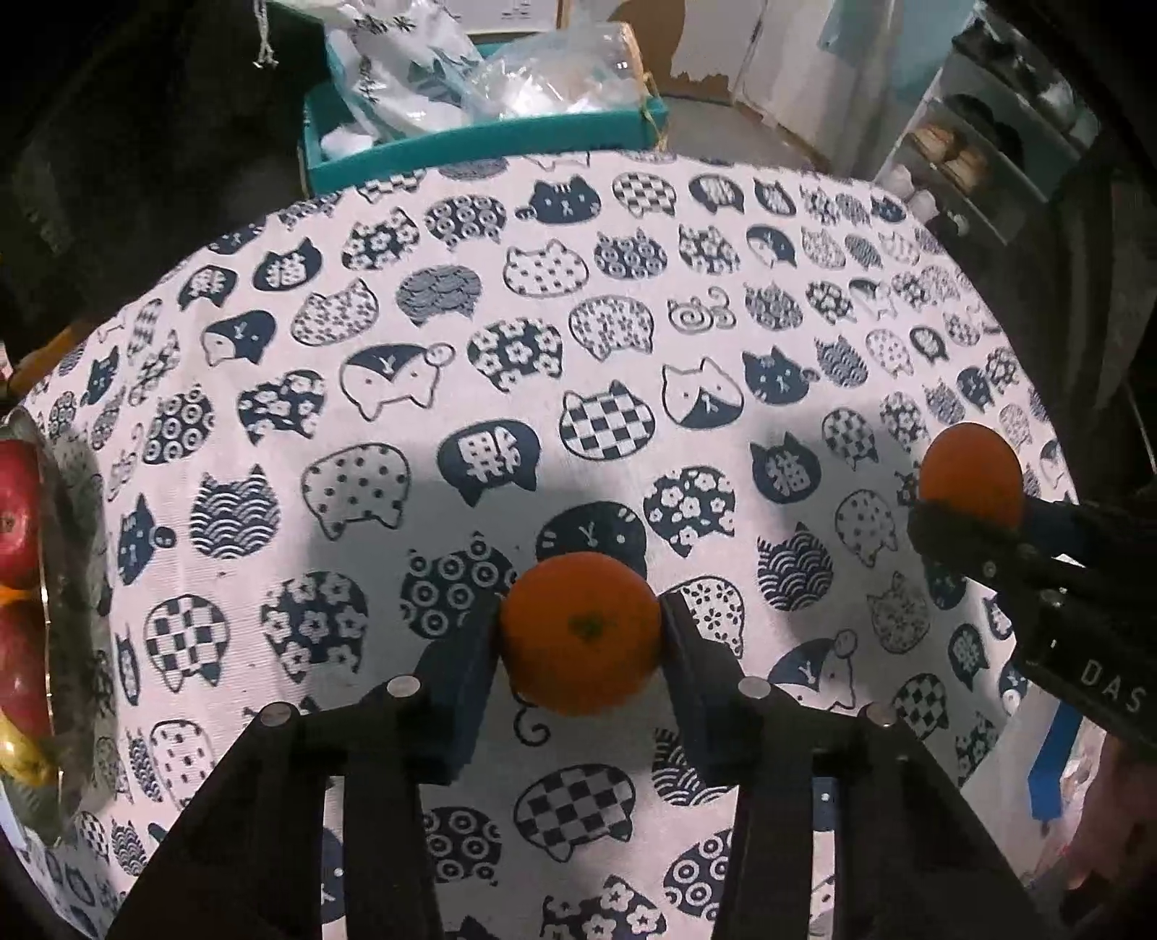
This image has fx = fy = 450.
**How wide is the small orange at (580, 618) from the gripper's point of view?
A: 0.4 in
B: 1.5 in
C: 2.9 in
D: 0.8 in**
B

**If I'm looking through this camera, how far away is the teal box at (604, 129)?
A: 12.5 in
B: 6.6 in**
A

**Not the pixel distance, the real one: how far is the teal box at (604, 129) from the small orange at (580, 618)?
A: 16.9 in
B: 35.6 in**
A

